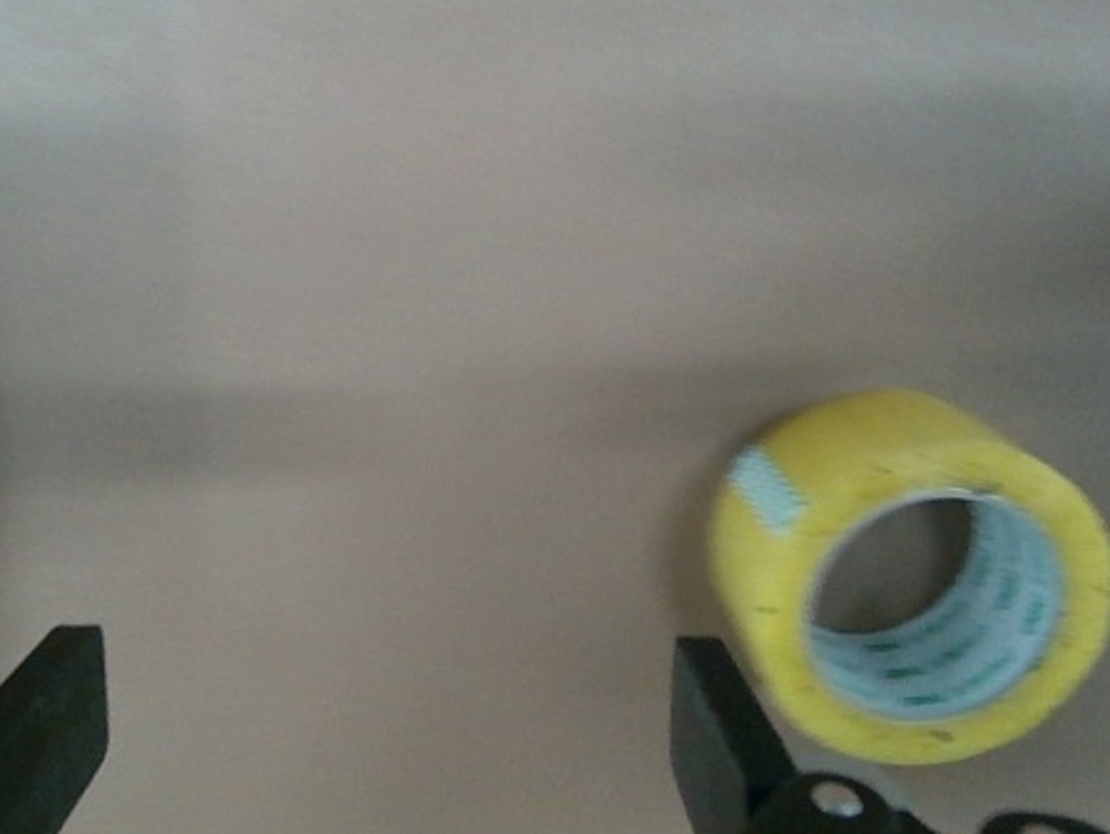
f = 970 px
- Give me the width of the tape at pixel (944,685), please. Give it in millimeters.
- 107 millimeters
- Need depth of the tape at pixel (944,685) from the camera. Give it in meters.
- 0.315 meters
